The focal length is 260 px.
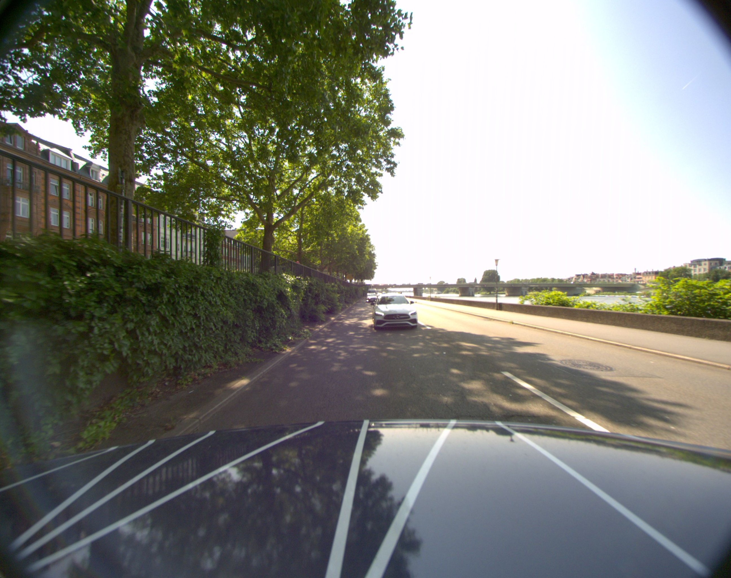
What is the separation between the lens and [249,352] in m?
6.62

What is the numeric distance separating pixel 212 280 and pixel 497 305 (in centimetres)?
1976

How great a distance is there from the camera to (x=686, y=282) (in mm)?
9241

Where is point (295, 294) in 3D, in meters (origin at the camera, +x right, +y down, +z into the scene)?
(-2.68, 0.10, 9.59)

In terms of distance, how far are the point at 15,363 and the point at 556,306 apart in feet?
61.5

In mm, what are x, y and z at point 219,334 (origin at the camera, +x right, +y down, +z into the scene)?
(-3124, 913, 5457)

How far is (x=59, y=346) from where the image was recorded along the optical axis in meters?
2.27

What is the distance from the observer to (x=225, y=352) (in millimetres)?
5525

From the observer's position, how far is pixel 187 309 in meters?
4.38

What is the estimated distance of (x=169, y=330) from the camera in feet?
13.3

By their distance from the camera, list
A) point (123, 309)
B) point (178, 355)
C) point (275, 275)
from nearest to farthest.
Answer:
point (123, 309) → point (178, 355) → point (275, 275)

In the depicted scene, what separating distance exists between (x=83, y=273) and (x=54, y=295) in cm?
39

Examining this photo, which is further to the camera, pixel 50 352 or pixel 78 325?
pixel 78 325

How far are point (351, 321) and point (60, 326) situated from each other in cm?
1318

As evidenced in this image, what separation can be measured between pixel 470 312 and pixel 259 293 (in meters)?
16.8

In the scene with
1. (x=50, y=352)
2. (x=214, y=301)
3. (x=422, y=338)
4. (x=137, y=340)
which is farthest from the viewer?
(x=422, y=338)

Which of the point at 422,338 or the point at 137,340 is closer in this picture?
the point at 137,340

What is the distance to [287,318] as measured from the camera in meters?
7.90

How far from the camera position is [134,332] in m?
3.35

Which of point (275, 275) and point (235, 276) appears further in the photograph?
point (275, 275)

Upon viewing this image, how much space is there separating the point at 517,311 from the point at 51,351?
1972cm

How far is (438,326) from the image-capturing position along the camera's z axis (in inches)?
479

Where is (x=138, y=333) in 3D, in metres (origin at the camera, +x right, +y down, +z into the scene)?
(-2.95, 0.54, 3.32)
